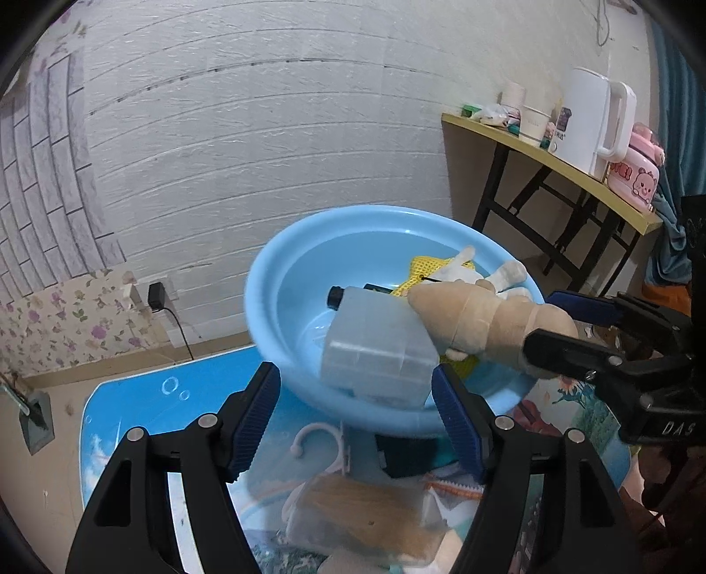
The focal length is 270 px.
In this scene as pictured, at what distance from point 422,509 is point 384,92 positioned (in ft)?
2.410

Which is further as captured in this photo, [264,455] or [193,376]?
[193,376]

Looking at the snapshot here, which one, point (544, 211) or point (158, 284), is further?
point (544, 211)

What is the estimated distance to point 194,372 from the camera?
0.762 feet

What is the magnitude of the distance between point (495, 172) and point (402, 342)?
29.36 inches

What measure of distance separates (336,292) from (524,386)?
209mm

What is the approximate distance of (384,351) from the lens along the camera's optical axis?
132mm

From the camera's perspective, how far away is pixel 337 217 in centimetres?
28.4

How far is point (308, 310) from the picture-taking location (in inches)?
10.74

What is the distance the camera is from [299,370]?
14.3 cm

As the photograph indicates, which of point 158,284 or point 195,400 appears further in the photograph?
point 158,284

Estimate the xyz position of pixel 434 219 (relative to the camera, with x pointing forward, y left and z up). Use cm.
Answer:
(29.5, -9.4, 8.8)

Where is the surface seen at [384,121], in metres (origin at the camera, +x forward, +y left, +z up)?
(0.565, -0.077, 0.430)

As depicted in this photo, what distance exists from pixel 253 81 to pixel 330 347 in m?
0.566

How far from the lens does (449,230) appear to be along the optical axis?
290mm

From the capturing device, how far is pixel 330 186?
2.116 ft

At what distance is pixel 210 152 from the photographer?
1.522 ft

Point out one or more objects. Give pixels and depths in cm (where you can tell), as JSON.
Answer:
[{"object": "white brick-pattern wall", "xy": [264, 132], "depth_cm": 48.6}, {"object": "low blue picture-printed table", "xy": [132, 410]}, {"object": "blue basin", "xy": [274, 318]}]
